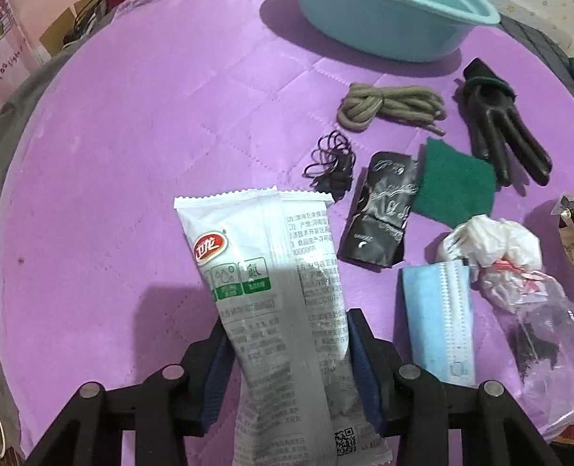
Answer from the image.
Operator: If I'm looking through this camera, how far away is the spot at pixel (344, 219)?
A) 26.6 cm B) 18.3 cm C) 8.7 cm D) 12.6 cm
Robot: B) 18.3 cm
Operator: Work out which of the spot at pixel (71, 110) and the spot at pixel (204, 302) is closer to the camera.
A) the spot at pixel (204, 302) B) the spot at pixel (71, 110)
Robot: A) the spot at pixel (204, 302)
Operator: Tell me which of the spot at pixel (533, 181) and the spot at pixel (339, 346) is more distant from the lens.
A) the spot at pixel (339, 346) B) the spot at pixel (533, 181)
Robot: B) the spot at pixel (533, 181)
Operator: Give the depth of the spot at pixel (118, 352) relative to the camera.
A) 6.8 cm B) 14.1 cm
Robot: B) 14.1 cm
